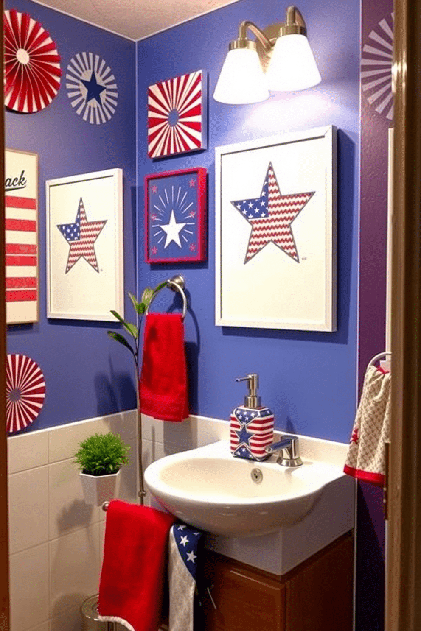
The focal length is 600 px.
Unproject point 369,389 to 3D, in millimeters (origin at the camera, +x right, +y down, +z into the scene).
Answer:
(403, 188, 1519)

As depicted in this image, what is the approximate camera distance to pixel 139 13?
2.09 metres

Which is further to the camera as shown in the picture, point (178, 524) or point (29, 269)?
point (29, 269)

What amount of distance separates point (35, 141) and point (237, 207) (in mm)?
720

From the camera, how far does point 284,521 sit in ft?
4.89

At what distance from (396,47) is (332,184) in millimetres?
1192

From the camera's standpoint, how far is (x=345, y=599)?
5.75ft

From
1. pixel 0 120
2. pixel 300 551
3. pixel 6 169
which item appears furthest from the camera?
pixel 6 169

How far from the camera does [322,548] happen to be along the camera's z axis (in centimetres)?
166

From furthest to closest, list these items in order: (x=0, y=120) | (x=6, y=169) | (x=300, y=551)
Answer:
(x=6, y=169) > (x=300, y=551) > (x=0, y=120)

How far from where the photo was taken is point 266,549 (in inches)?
60.3

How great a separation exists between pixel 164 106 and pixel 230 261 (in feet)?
2.16

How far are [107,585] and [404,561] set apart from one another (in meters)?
1.39

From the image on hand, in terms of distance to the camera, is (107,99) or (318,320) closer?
(318,320)

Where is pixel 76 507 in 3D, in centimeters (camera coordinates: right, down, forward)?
(-48, 69, 217)

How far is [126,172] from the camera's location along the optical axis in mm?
2318

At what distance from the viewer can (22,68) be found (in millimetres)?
1972

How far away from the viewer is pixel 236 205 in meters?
2.00

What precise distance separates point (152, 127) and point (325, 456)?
134cm

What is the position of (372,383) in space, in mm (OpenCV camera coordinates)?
(408, 172, 1517)

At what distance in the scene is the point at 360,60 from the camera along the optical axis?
5.64 feet

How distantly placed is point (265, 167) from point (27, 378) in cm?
105

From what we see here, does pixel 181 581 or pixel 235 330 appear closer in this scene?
pixel 181 581
